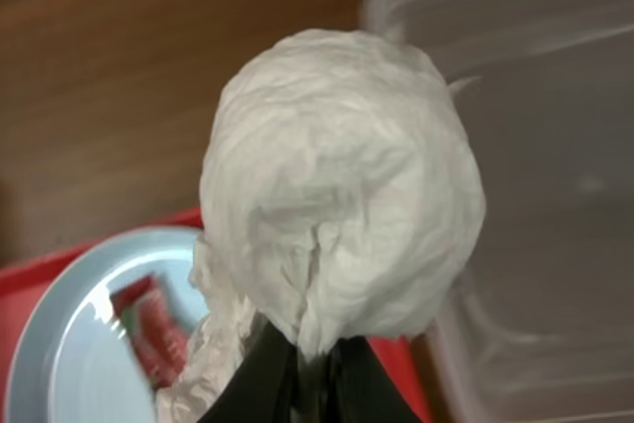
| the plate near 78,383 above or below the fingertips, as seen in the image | below |
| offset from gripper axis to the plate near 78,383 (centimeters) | left by 13.3 and down by 16.2 |
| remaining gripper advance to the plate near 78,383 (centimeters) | 12.2 |
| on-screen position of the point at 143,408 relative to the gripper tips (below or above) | below |
